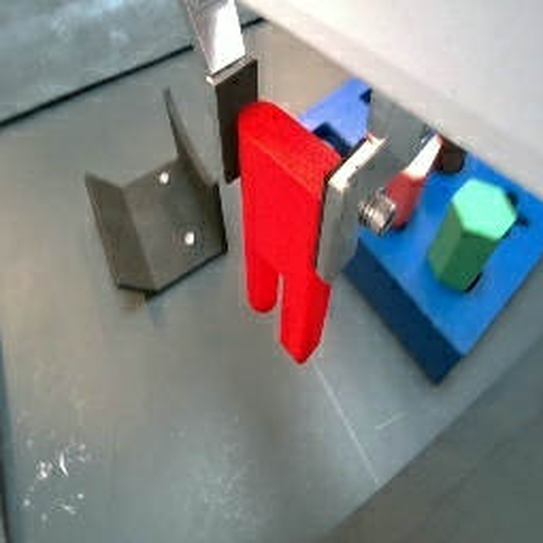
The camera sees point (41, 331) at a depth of 0.307 m.
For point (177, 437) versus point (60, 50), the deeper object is point (60, 50).
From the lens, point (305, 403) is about 0.276 m away.
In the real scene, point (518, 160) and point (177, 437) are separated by 0.265 m, point to point.
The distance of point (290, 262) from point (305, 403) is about 0.154 m.
